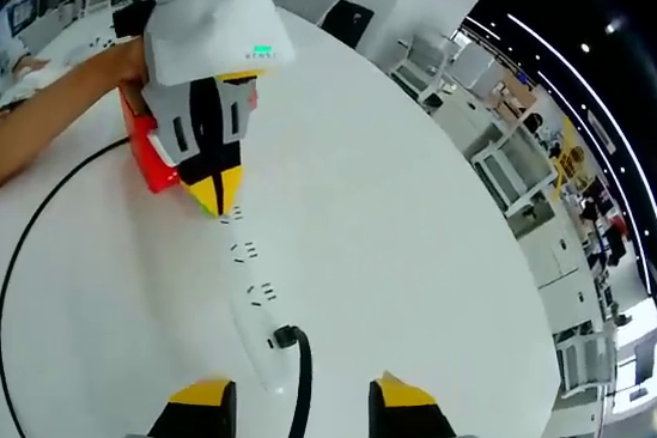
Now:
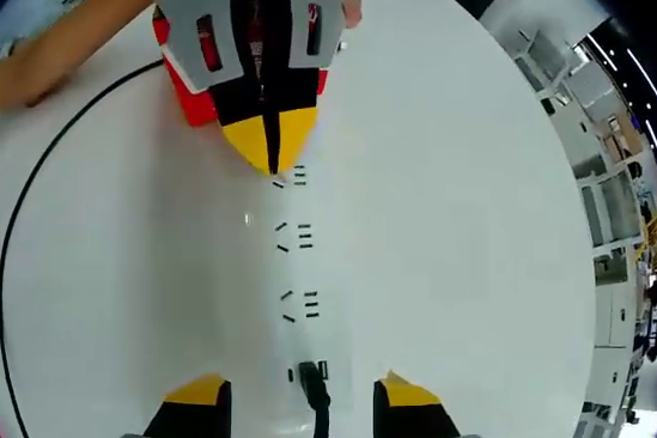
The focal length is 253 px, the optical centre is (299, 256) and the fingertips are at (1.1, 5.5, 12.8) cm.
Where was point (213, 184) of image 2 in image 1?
[179, 230]
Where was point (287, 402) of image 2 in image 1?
[274, 367]
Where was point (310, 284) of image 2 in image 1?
[264, 278]
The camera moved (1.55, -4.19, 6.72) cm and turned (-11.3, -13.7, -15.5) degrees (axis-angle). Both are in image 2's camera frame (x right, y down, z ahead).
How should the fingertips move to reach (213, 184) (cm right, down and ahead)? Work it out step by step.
Same point in image 1: (179, 230)
Lens distortion: too large to triangulate
Depth by eye ≈ 15.5 cm
Right of the camera ≈ -5.7 cm
Down from the camera ≈ -4.7 cm
From the fingertips = (right, down, depth) - fingertips = (-5.7, -4.7, 15.5) - (1.1, 5.5, 12.8) = (-6.8, -10.2, 2.7) cm
Would closing now pinch that exact spot? no
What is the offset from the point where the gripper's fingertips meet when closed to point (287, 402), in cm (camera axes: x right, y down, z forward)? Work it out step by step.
Same point in image 1: (274, 367)
Lens distortion: too large to triangulate
Depth by eye ≈ 13.9 cm
Right of the camera ≈ -0.8 cm
Down from the camera ≈ 9.2 cm
From the fingertips = (right, down, depth) - fingertips = (-0.8, 9.2, 13.9) - (1.1, 5.5, 12.8) = (-1.9, 3.7, 1.1) cm
Would closing now pinch that exact spot? no
